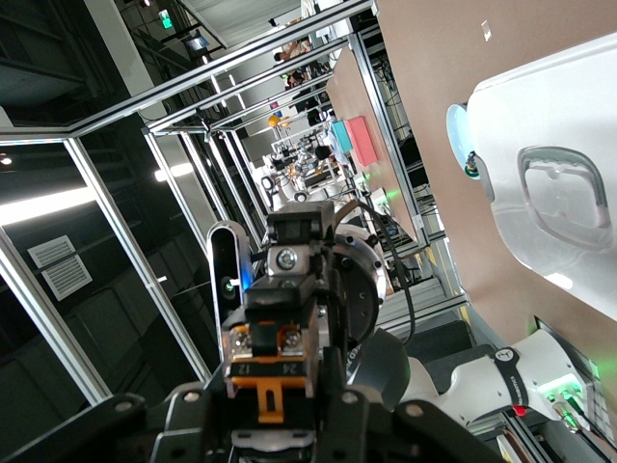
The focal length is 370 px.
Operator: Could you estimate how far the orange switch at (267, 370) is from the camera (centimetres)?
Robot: The orange switch at (267, 370) sits about 11.5 cm away.
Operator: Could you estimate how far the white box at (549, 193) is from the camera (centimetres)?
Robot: The white box at (549, 193) sits about 35.4 cm away.
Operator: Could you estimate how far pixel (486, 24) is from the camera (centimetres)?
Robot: Pixel (486, 24) sits about 63.5 cm away.
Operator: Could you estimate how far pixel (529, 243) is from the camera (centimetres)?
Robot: Pixel (529, 243) sits about 43.1 cm away.
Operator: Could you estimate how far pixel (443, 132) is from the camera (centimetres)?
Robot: Pixel (443, 132) sits about 105.0 cm away.
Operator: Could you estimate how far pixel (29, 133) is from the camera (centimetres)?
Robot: Pixel (29, 133) sits about 116.8 cm away.
